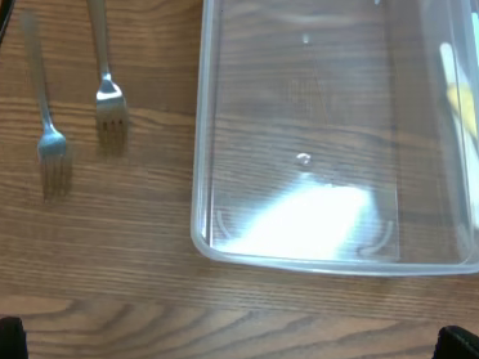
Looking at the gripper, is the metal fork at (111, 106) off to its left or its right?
Left for the metal fork at (111, 106).
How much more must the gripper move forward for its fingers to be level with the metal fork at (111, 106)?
Around 27.7 centimetres forward.
